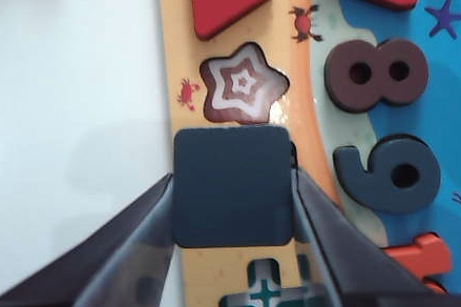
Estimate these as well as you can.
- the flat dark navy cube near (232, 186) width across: 2.8 cm.
